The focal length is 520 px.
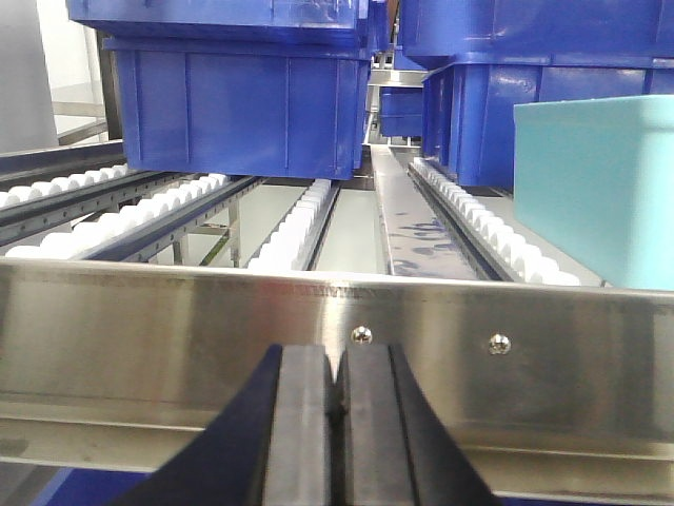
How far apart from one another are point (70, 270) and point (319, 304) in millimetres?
107

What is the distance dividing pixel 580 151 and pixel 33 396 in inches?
13.78

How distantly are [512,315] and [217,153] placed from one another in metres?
0.57

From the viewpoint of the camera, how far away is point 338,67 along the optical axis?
0.66 m

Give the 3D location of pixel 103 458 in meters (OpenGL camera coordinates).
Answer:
(-0.102, -0.105, -0.242)

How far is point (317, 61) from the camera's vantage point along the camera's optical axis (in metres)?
0.65

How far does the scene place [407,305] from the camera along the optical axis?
220 mm

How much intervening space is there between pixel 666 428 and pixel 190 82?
2.046 feet

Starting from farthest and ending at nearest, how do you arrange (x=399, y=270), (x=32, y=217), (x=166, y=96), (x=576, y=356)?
(x=166, y=96)
(x=32, y=217)
(x=399, y=270)
(x=576, y=356)

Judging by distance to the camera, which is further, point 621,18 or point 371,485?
point 621,18

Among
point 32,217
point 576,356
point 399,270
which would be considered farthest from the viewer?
point 32,217

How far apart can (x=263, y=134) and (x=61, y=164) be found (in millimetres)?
283

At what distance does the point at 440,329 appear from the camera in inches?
8.63

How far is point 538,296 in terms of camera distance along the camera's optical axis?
0.698 ft

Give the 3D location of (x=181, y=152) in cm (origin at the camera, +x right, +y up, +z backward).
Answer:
(-19.9, 10.8, -72.4)

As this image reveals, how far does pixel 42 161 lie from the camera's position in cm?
68.8

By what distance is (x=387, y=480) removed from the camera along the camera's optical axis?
7.3 cm

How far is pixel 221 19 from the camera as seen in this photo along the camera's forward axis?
1.857 feet

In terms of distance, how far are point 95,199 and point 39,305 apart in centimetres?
44.7

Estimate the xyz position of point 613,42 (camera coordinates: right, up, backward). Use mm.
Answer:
(351, 228, -637)

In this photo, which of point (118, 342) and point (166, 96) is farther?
point (166, 96)

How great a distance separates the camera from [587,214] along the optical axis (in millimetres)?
348

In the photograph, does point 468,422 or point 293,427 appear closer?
point 293,427
